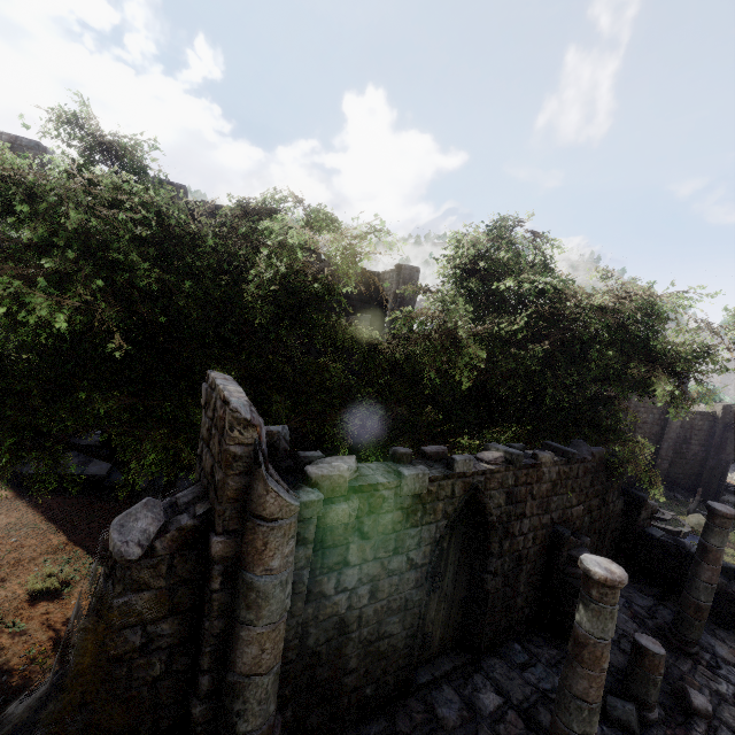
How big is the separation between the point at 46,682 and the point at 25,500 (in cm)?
1220

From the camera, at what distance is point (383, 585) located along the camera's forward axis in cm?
629

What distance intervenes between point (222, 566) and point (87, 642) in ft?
4.79

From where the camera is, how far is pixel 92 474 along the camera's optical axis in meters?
14.5

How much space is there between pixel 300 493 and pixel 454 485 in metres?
3.40

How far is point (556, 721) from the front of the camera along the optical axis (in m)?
5.67

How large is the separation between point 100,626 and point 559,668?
9623 millimetres

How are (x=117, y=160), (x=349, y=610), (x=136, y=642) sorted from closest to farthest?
1. (x=136, y=642)
2. (x=349, y=610)
3. (x=117, y=160)

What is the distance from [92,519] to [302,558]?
39.1 ft

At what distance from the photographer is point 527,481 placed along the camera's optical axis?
28.0 feet

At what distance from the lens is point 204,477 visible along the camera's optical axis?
15.1ft

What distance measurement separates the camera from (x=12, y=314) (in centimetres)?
755

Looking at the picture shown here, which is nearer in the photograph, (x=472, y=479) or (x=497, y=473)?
(x=472, y=479)

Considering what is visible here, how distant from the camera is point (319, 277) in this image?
7.84m

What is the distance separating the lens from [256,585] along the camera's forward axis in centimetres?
424

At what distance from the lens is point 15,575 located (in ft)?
31.6

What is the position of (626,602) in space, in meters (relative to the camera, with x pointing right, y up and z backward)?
(8.00, -7.25, -11.35)

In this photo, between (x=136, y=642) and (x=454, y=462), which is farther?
(x=454, y=462)

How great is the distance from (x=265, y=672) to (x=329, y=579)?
55.1 inches

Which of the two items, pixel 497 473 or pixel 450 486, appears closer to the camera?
pixel 450 486

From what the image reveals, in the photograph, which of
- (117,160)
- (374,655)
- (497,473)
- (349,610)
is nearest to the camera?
(349,610)

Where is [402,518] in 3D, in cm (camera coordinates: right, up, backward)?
(60, -257, -627)

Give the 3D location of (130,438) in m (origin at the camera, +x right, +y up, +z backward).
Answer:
(-4.22, -1.26, -6.54)
